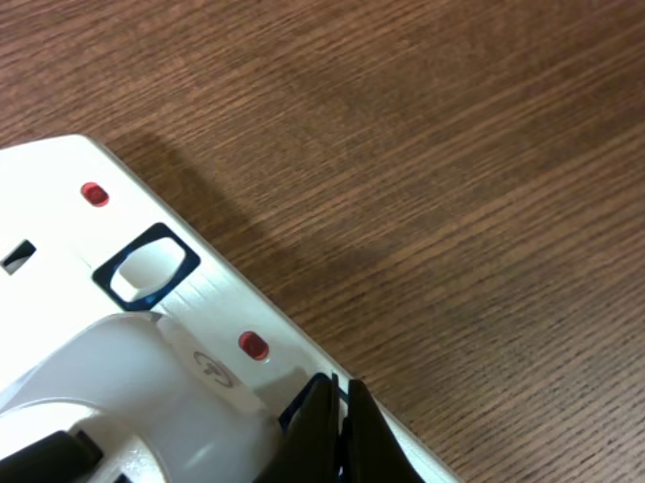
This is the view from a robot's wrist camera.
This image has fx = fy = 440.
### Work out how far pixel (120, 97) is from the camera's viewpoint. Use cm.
About 13.6 centimetres from the camera.

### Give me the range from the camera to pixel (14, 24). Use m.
0.139 metres or so.

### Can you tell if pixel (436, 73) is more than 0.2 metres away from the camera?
no

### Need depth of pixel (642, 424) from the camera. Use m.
Around 0.121 metres.

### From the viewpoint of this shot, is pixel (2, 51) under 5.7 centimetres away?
no

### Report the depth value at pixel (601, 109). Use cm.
About 13.4 centimetres.

